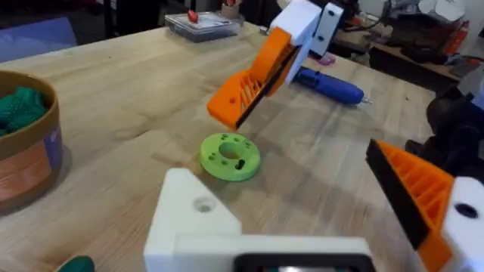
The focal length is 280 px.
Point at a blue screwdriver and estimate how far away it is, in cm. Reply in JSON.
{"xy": [330, 86], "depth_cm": 62.8}
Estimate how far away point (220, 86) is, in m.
0.590
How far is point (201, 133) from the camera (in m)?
0.451
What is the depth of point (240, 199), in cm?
35.6
